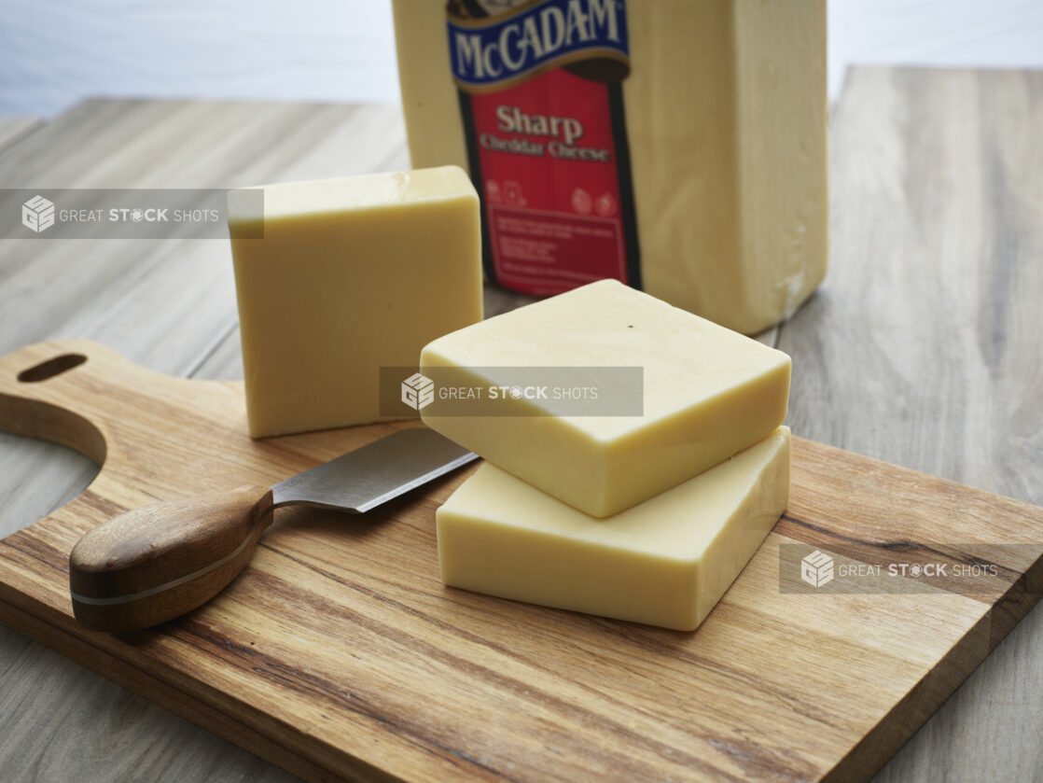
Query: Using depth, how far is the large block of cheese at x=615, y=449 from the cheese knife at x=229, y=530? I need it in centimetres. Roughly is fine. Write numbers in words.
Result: eleven centimetres
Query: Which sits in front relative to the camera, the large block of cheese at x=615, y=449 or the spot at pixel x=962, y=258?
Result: the large block of cheese at x=615, y=449
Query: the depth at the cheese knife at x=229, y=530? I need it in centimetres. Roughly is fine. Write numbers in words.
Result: forty-six centimetres
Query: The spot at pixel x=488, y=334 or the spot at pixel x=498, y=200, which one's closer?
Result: the spot at pixel x=488, y=334
